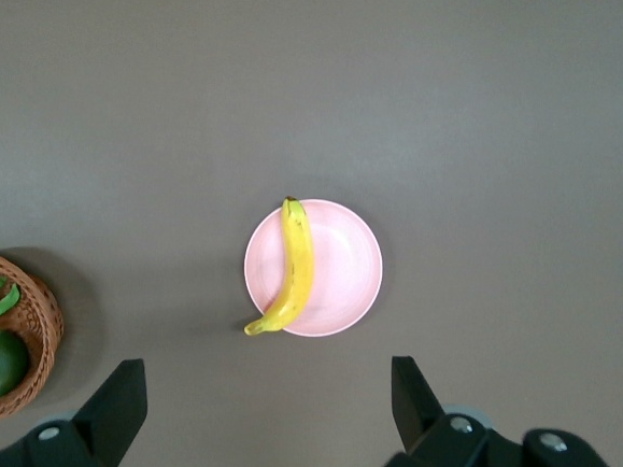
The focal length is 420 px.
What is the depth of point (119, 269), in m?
0.63
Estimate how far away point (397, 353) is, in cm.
62.0
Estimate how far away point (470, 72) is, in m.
0.60
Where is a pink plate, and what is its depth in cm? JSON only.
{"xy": [344, 244], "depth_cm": 60.7}
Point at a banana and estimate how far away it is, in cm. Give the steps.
Location: (299, 263)
Endpoints: (271, 330), (306, 216)
Apparent size = √((306 − 271)² + (330 − 216)²) = 119 px
Actual size ≈ 16.5 cm
Distance from the camera = focal length × actual size ÷ apparent size = 420 × 16.5 ÷ 119 = 58.2 cm
